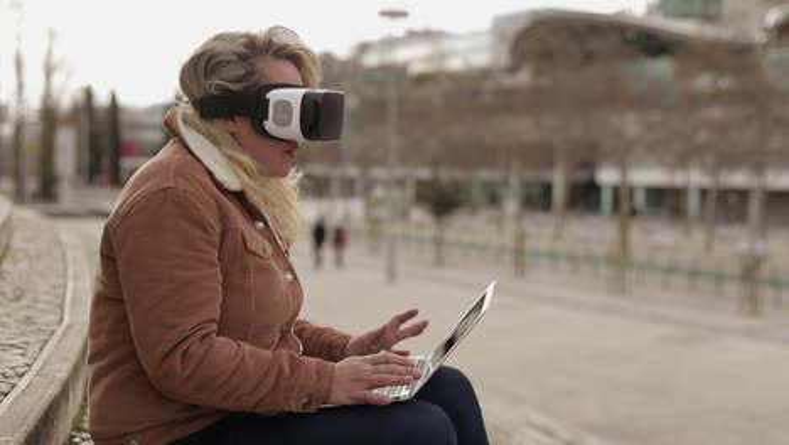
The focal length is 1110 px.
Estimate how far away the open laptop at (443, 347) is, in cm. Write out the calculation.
Endpoints: (383, 394), (495, 286)
Physical size ≈ 36.9 cm
Size in the image = √((495 − 383)² + (394 − 286)²) = 156 px
Depth = focal length × physical size ÷ size in the image = 1110 × 36.9 ÷ 156 = 262.6 cm
